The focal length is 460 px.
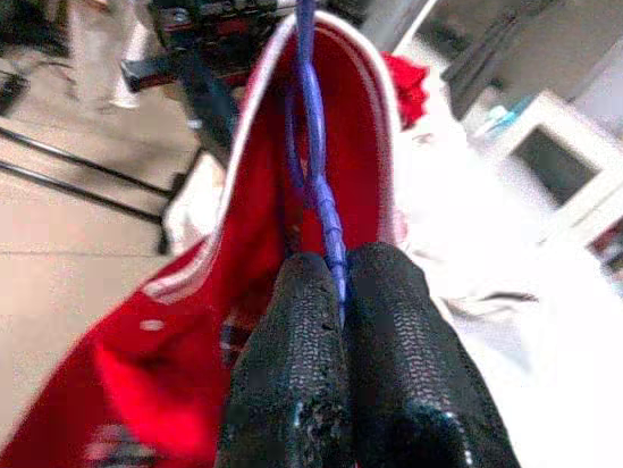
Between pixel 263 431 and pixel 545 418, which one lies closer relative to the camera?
pixel 263 431

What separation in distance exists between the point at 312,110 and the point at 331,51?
2.2cm

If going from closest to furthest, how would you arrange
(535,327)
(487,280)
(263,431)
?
(263,431), (487,280), (535,327)

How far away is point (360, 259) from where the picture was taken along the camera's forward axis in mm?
85

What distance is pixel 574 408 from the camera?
475 mm

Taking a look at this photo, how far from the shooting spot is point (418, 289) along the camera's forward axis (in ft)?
0.248

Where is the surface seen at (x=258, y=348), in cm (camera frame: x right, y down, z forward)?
(-0.8, 1.6, 6.7)

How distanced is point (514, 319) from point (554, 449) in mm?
155

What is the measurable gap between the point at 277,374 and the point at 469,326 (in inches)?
17.70

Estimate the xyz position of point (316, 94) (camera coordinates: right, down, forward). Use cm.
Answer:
(0.1, -3.4, 11.2)

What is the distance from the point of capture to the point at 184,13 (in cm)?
18.3

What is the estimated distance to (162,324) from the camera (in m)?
0.203

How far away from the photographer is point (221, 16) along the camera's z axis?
18.6 cm

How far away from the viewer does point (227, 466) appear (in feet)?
0.191

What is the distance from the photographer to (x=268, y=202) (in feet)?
0.524

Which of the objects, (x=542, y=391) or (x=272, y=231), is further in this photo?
(x=542, y=391)

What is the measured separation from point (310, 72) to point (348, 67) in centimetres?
1.6

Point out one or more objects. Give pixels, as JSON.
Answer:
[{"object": "purple hanger", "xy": [313, 122]}]
